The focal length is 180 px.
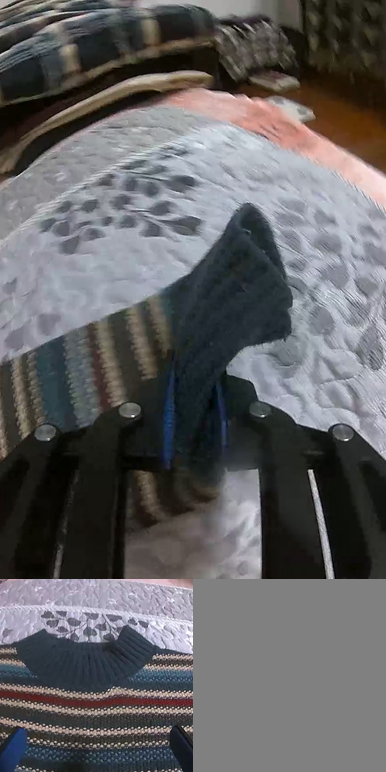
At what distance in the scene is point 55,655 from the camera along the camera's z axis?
0.755ft

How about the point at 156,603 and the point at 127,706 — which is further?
the point at 156,603

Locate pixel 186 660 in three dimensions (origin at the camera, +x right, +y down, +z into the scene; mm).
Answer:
(127, -21, 229)

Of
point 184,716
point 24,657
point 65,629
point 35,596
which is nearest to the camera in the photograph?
point 184,716

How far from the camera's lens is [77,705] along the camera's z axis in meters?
0.195

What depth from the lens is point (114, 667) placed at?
0.222 metres

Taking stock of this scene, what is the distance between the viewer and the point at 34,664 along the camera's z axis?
22.0 centimetres

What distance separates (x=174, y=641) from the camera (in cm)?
27.2

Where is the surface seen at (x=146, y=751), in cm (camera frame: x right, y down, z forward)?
(5.1, 7.8, 16.7)

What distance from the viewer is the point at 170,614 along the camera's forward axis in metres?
0.321

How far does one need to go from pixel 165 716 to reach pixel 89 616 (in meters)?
0.208

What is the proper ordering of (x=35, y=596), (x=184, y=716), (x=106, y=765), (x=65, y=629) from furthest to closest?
(x=35, y=596) > (x=65, y=629) > (x=184, y=716) > (x=106, y=765)

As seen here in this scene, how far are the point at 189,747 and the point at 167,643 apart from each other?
0.211 metres

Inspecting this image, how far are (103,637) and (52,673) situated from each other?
0.101 m

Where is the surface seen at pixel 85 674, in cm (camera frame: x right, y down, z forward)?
(-1.3, -0.1, 21.6)

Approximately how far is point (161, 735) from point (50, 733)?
118 mm

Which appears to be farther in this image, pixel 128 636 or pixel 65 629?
pixel 65 629

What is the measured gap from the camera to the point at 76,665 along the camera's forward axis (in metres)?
0.223

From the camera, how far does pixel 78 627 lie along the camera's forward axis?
283mm

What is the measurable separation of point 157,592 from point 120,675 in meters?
0.275

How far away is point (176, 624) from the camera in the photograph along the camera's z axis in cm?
30.2

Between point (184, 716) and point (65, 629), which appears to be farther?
point (65, 629)

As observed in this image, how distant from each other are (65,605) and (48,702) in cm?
20.2
